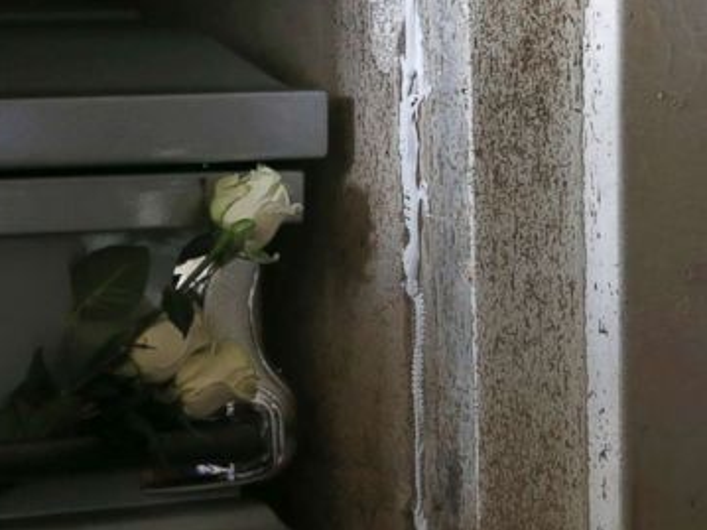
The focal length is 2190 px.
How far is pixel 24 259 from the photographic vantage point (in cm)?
179

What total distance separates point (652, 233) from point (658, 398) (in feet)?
0.44

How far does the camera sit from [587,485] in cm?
181

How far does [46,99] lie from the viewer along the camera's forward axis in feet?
5.71

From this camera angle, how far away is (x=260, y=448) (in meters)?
1.86

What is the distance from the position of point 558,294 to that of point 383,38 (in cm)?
26

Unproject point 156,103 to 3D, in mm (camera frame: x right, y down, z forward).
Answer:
(-161, -133, 1790)

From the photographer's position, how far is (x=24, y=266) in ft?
5.88

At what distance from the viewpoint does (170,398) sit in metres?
1.81

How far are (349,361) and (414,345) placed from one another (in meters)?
0.09

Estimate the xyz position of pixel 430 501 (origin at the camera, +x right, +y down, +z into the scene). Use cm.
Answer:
(6, 20, 182)

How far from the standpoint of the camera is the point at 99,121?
176cm

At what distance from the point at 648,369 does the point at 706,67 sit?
0.25 metres

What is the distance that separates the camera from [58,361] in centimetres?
182

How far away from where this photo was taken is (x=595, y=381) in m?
1.80

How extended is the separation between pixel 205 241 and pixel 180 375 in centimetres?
11

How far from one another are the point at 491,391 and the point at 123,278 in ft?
1.03

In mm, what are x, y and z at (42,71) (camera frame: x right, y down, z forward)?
(-257, -160, 1799)
